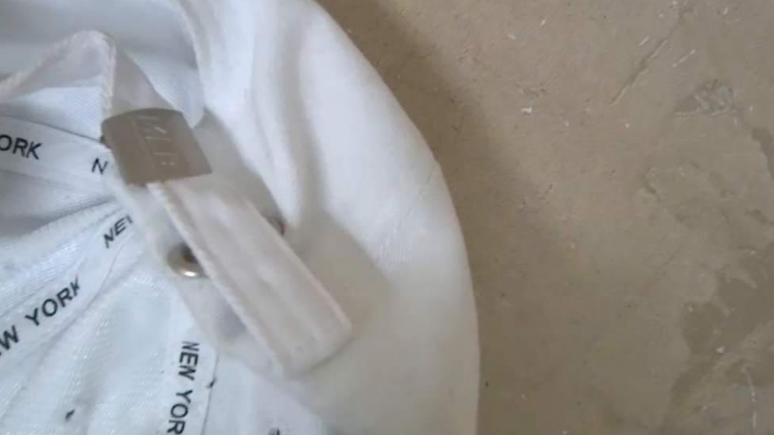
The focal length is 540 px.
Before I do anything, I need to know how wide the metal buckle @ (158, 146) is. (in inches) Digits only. 0.7
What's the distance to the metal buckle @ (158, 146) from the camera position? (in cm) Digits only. 12.4
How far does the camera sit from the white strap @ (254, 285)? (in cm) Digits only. 10.8
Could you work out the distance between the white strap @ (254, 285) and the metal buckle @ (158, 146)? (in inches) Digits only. 1.6
